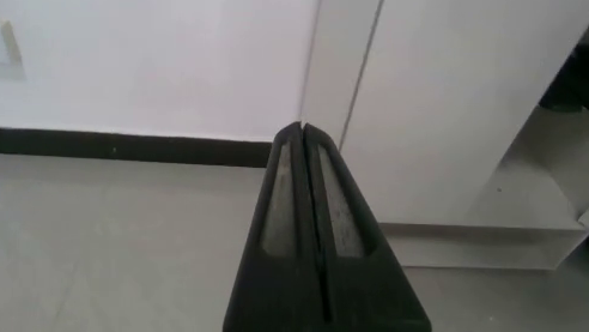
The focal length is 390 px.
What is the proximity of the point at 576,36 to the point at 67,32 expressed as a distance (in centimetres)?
79.5

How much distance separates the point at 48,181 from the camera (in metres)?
0.79

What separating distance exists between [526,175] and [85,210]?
0.93 m

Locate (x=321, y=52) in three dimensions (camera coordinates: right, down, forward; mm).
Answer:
(47, -201, 684)

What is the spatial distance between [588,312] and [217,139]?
0.86 m

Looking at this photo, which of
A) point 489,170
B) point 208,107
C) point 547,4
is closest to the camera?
point 547,4

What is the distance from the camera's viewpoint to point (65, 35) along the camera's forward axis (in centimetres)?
68.3

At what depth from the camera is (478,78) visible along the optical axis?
523 millimetres

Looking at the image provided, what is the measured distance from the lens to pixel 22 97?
0.74m

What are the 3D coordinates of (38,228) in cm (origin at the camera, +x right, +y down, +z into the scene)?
(-49.5, 12.1, 72.4)

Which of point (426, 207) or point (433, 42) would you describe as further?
point (426, 207)

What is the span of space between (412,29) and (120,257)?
62.5cm

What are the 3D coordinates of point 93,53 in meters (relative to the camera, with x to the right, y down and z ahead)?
(-0.382, -0.215, 0.710)

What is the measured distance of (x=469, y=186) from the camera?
67.0cm

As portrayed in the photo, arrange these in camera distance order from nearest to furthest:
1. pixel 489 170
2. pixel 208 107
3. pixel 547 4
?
pixel 547 4 → pixel 489 170 → pixel 208 107

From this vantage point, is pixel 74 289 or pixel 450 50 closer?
pixel 450 50

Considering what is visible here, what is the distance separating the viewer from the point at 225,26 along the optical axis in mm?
712

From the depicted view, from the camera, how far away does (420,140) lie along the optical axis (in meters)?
0.58

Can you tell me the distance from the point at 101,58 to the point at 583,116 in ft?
3.10

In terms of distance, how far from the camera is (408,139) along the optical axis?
22.68 inches

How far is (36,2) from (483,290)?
101.6 centimetres

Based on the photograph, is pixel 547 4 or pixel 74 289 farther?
pixel 74 289

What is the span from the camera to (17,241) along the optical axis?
27.52 inches
